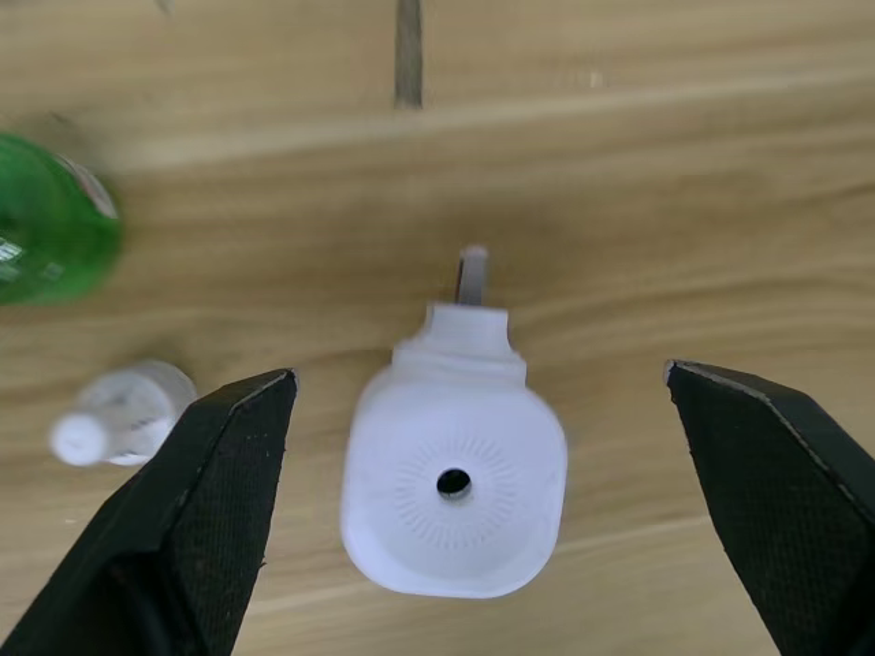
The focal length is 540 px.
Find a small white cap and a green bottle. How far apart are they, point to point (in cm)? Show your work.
Small white cap: pixel (79, 436), depth ≈ 12.9 cm
Green bottle: pixel (59, 217), depth ≈ 13.3 cm
Offset in the image plane ≈ 5.4 cm
Depth offset = 13.3 - 12.9 = 0.4 cm
Total distance = √(offset in the image plane² + depth offset²) = √(5.4² + 0.4²) = 5.4 cm
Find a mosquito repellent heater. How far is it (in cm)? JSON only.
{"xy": [454, 481], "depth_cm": 12.1}
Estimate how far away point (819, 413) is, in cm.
7.2
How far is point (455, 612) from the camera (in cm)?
17.0
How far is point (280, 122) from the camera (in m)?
0.167
